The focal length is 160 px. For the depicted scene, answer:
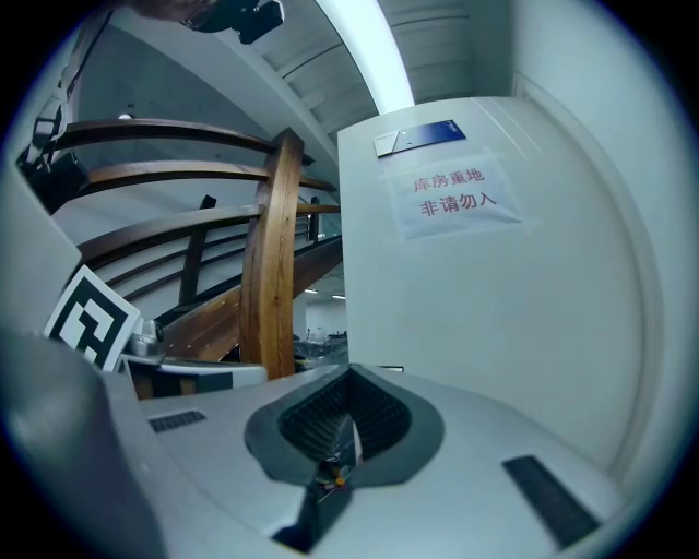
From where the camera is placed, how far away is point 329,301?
291.5 centimetres

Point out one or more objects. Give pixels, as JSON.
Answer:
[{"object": "key", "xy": [338, 479]}]

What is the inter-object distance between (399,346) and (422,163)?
470 mm

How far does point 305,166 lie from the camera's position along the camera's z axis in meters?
1.04

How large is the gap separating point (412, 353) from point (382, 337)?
2.74 inches

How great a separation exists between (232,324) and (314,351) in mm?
637

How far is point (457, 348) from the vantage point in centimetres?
27.6

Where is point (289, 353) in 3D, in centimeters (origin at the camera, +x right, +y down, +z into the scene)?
(-22.6, 27.4, 56.7)

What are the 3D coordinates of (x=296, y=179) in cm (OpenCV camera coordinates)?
(-27.6, -51.2, 74.5)

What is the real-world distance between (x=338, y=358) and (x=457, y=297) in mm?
944

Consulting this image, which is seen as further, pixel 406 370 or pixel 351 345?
pixel 351 345

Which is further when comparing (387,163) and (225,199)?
(225,199)

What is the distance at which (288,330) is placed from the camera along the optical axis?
584mm

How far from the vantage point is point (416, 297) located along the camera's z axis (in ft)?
1.08

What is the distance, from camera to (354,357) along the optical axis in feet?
1.18

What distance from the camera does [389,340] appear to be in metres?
0.34

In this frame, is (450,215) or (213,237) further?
(213,237)

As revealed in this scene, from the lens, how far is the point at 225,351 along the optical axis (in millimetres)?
474
